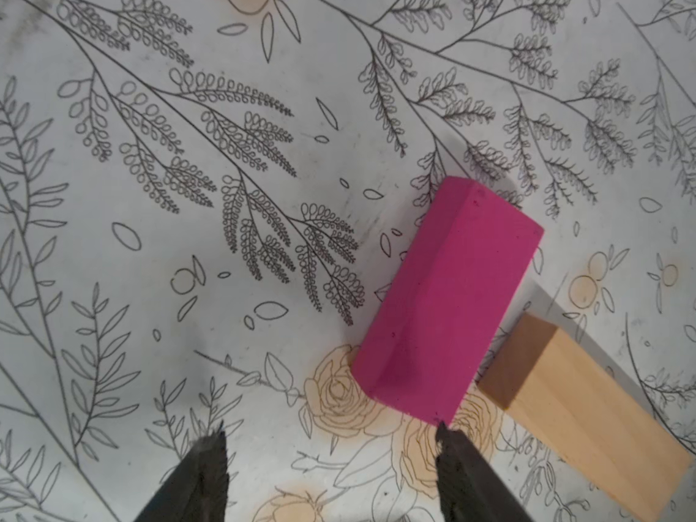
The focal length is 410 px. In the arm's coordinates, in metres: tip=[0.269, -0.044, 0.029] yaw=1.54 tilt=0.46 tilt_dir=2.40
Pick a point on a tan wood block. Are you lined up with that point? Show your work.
Tan wood block: at (544, 378)
Where the gripper would land: (297, 397)
Offset right in the picture: about 0.074 m
Offset up in the picture: about 0.000 m
Picture right, in the arm's axes = (cos(yaw), sin(yaw)) = (cos(1.54), sin(1.54)) = (0.031, 1.000)
Picture up, in the arm's axes = (-sin(yaw), cos(yaw)) = (-1.000, 0.031)
Move = offset right * picture right + offset up * picture up = 0.074 * (0.031, 1.000) + 0.000 * (-1.000, 0.031) = (0.002, 0.074) m
Target = tip + move = (0.269, -0.044) + (0.002, 0.074) = (0.271, 0.030) m
Length of the move = sqrt(0.002^2 + 0.074^2) = 0.074 m
Lined up (within 0.02 m)? 0.074 >= 0.02, so no
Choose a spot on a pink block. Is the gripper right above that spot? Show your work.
Pink block: at (471, 253)
Where the gripper would land: (297, 397)
Offset right in the picture: about 0.044 m
Offset up in the picture: about 0.038 m
Picture right, in the arm's axes = (cos(yaw), sin(yaw)) = (cos(1.54), sin(1.54)) = (0.031, 1.000)
Picture up, in the arm's axes = (-sin(yaw), cos(yaw)) = (-1.000, 0.031)
Move = offset right * picture right + offset up * picture up = 0.044 * (0.031, 1.000) + 0.038 * (-1.000, 0.031) = (-0.037, 0.045) m
Target = tip + move = (0.269, -0.044) + (-0.037, 0.045) = (0.232, 0.001) m
Length of the move = sqrt((-0.037)^2 + 0.045^2) = 0.058 m
Lined up (within 0.02 m)? 0.058 >= 0.02, so no
